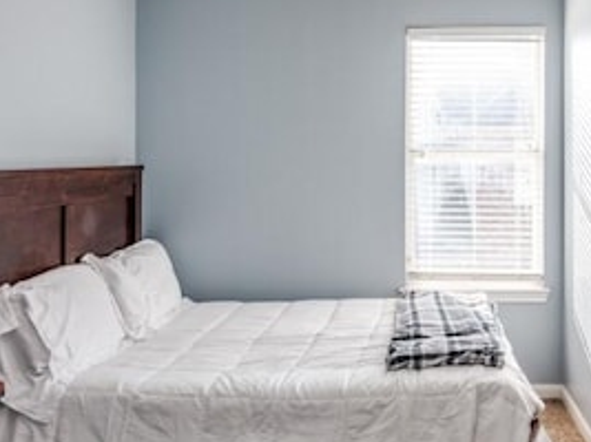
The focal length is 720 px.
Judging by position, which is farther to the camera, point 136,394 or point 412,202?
point 412,202

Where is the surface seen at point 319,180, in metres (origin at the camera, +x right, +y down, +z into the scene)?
(0.16, -0.25, 4.39)

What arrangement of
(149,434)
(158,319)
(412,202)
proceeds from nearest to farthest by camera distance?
(149,434)
(158,319)
(412,202)

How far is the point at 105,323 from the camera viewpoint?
3.19m

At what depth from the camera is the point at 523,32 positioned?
4137mm

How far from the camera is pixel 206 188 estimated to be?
4501 millimetres

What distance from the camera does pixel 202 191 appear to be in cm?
450

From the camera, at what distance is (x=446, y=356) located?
8.68 ft

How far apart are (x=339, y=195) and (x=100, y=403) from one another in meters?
2.07

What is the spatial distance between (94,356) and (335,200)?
1827 mm

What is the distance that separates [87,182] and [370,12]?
6.16 ft

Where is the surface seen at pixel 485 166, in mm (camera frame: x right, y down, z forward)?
(1169, -333, 4287)

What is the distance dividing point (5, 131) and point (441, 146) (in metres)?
2.35

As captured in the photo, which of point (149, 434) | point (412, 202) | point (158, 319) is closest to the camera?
point (149, 434)

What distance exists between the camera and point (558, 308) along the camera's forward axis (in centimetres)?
418

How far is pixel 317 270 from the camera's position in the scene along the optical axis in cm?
443

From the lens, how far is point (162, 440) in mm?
2658

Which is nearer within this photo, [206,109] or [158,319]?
[158,319]

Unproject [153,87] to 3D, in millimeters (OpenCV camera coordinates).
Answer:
(-820, -810, 4509)

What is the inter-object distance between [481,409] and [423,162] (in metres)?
2.13

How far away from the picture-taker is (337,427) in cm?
256

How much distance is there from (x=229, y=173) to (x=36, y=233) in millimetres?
1413

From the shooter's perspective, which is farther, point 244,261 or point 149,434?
point 244,261
